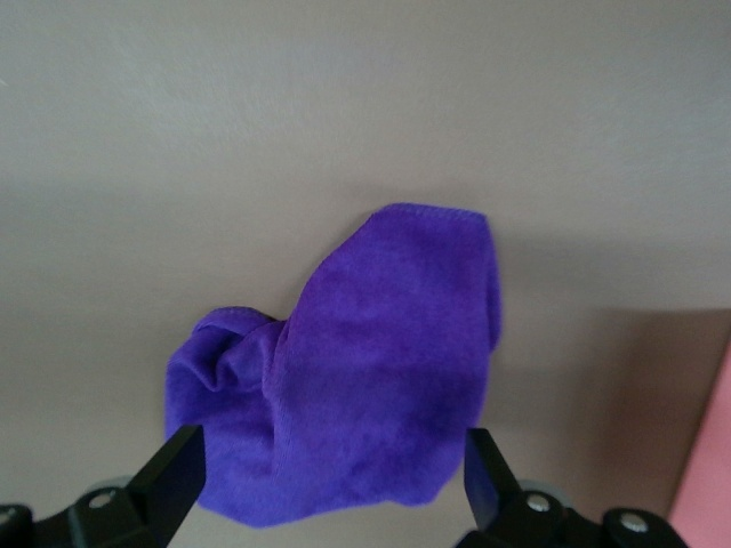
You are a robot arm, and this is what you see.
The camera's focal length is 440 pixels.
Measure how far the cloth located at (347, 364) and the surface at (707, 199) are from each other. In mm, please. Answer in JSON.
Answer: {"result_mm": 210}
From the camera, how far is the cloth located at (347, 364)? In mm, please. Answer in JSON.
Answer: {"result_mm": 239}
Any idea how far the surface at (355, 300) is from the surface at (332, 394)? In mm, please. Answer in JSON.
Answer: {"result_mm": 52}
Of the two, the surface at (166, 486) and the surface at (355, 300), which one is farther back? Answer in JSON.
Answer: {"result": "surface at (355, 300)"}
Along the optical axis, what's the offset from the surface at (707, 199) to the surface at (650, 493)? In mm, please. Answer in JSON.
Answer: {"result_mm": 46}
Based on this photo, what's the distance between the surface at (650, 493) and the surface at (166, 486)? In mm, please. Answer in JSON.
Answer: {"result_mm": 293}
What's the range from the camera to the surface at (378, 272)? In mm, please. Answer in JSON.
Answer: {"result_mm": 237}
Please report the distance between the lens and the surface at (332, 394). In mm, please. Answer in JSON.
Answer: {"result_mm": 240}
